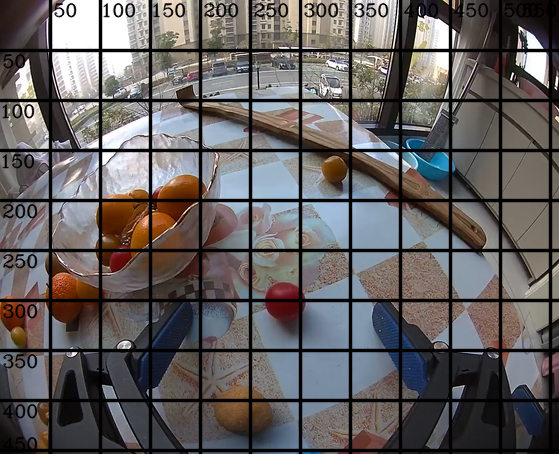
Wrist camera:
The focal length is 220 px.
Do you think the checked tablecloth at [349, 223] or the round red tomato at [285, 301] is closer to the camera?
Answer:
round red tomato
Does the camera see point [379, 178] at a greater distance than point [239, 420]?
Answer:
Yes.
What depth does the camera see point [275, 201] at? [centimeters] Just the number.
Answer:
16.3
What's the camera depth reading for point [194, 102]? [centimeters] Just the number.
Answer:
28.5
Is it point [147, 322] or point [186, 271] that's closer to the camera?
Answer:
point [147, 322]
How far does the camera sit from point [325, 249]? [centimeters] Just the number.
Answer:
13.8
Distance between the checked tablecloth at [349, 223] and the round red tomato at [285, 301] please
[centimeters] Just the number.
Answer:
8.0
